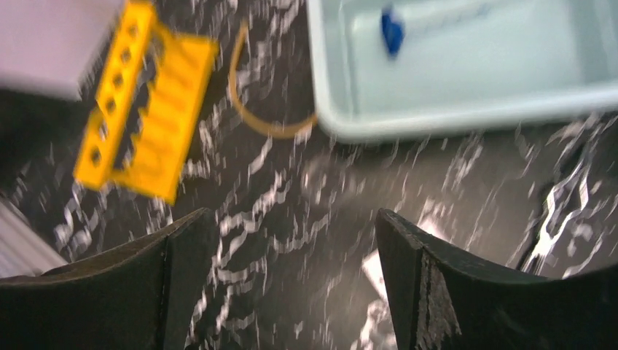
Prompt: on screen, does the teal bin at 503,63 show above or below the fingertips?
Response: above

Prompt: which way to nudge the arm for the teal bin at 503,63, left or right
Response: right

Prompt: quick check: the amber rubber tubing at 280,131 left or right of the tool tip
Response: left

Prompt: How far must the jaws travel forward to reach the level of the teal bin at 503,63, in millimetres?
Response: around 245 mm

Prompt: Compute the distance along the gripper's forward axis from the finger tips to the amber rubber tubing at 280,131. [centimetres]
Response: around 23.4 cm

